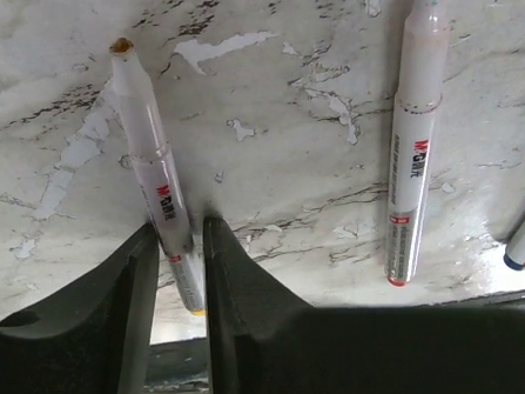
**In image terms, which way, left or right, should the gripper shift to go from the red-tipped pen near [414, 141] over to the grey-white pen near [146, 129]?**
left

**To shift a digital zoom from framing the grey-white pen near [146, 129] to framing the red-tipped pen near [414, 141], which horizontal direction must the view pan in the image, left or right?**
right

